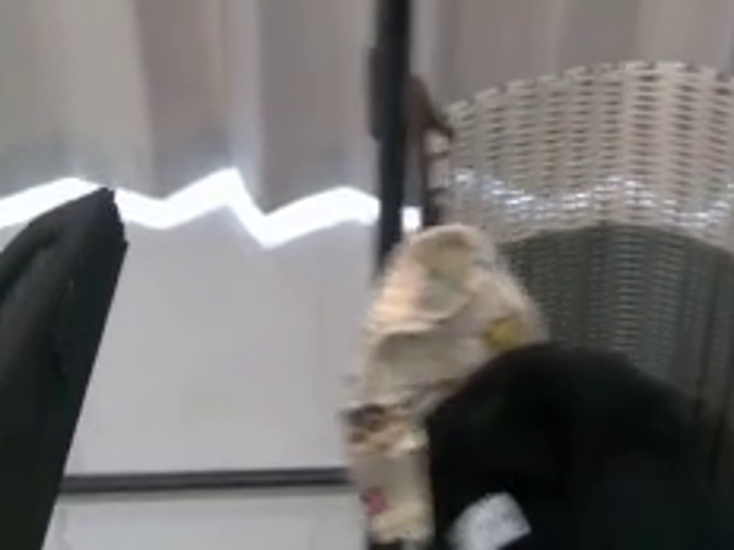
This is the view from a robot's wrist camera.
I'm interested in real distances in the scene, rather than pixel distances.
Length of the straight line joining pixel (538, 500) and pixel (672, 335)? 56 centimetres
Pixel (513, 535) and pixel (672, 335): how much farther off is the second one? 51 centimetres
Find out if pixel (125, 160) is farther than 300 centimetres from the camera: No
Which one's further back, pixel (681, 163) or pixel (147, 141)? Pixel (147, 141)
